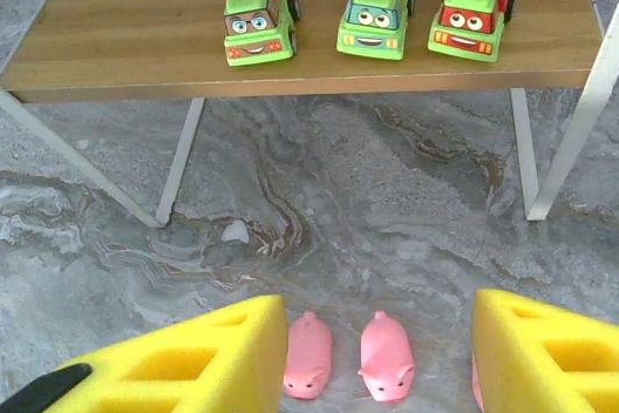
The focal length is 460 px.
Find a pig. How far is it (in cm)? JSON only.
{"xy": [387, 360], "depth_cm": 26.4}
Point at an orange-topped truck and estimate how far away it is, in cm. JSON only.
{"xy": [379, 8], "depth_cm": 18.6}
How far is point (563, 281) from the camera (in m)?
0.302
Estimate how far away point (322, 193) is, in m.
0.356
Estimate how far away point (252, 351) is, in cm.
7.1
